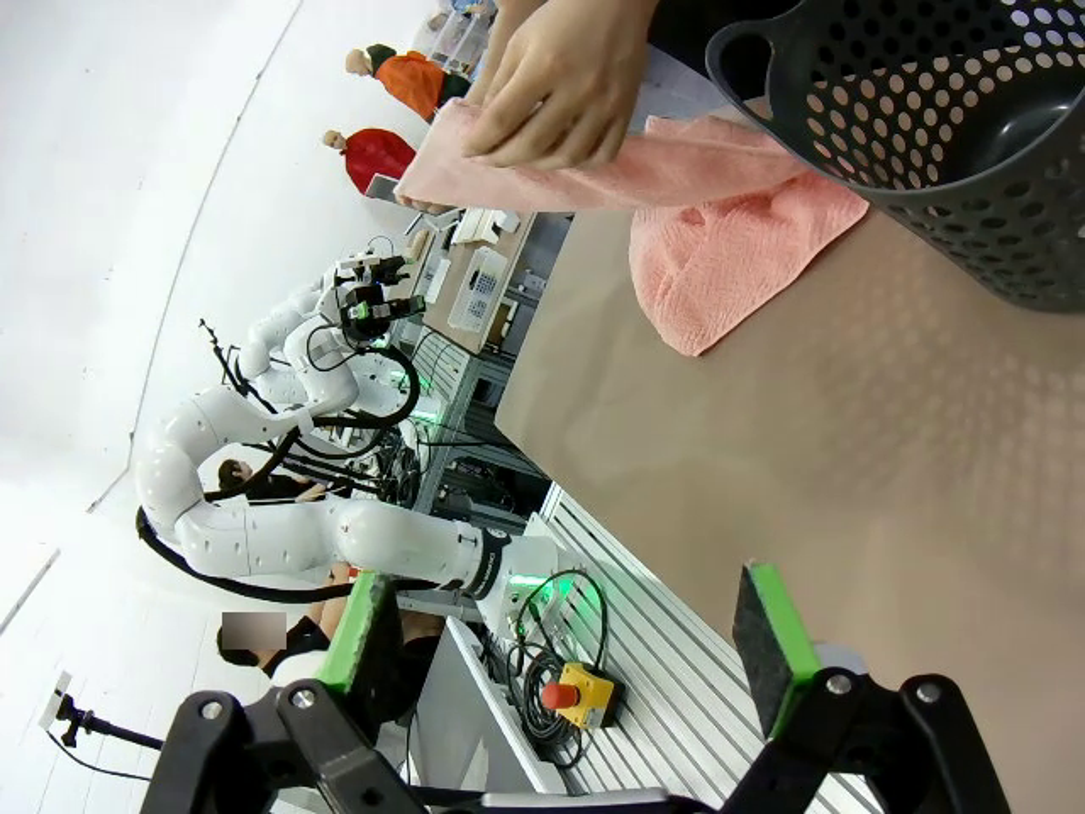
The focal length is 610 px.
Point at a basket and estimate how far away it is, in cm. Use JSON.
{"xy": [484, 280], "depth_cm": 194.8}
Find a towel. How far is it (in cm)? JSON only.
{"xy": [733, 219], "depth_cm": 63.7}
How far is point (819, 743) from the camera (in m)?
0.08
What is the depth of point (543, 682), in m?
0.98
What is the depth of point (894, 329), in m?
0.45
